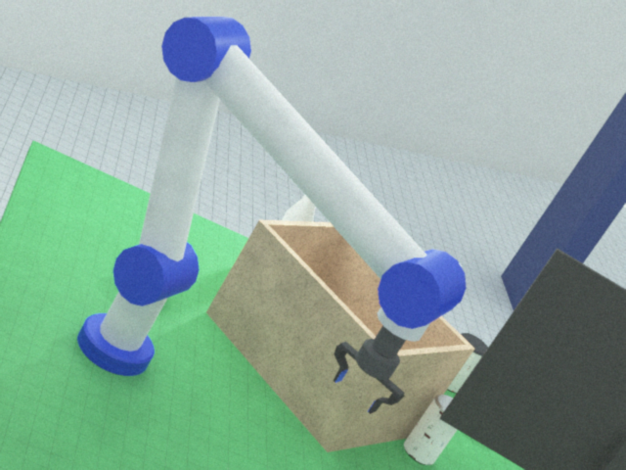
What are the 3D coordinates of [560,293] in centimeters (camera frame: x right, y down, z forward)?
(41.6, 9.8, 214.2)

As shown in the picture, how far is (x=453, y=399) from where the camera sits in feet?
7.37

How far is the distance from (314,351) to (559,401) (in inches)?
17.11

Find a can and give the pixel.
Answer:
(430,433)

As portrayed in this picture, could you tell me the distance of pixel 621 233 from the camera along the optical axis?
6.90m

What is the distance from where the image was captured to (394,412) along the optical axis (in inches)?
90.40

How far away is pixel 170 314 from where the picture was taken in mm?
2349

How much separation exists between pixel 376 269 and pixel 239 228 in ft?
8.82

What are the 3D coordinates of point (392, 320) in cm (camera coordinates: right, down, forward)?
(11.5, 12.4, 184.5)

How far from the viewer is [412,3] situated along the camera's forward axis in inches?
221.19

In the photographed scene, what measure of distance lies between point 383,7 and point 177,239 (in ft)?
12.07

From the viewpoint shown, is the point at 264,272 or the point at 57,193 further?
the point at 57,193

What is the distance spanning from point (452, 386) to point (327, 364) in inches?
19.81

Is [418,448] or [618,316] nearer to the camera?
[618,316]

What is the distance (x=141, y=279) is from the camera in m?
2.03

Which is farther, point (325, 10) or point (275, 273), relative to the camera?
point (325, 10)

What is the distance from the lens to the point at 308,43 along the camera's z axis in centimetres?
543.5

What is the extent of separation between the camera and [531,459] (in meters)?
2.25
